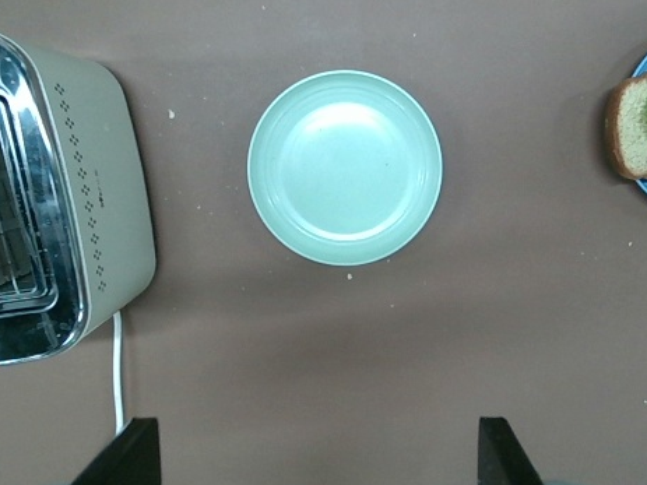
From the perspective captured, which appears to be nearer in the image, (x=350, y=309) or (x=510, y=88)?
(x=510, y=88)

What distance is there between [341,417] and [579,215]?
351 millimetres

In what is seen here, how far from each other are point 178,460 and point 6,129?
0.424 meters

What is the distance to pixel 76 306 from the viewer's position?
1.394 ft

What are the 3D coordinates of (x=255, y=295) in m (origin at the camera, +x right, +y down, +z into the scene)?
(-0.074, 0.058, 0.605)

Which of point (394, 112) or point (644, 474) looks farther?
point (644, 474)

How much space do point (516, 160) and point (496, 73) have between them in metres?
0.094

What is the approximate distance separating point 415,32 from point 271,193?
0.223 meters

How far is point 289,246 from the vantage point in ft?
1.872

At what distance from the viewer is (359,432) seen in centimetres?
63.3

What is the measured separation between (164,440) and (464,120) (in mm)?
495

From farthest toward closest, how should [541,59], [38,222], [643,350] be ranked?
[643,350] → [541,59] → [38,222]

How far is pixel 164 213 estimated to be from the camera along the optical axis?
0.589 m

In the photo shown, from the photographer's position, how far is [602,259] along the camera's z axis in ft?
1.917

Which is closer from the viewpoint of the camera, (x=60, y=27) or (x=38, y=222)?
(x=38, y=222)

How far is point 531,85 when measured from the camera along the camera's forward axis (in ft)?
1.807

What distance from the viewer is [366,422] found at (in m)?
0.631

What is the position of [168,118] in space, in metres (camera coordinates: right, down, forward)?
(-0.161, -0.130, 0.569)

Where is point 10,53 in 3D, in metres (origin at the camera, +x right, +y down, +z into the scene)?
(-0.220, -0.133, 0.387)

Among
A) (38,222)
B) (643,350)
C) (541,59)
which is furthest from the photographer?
(643,350)

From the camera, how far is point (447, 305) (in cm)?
60.0

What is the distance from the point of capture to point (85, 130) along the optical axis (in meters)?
0.451

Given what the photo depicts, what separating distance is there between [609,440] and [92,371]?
1.985 feet
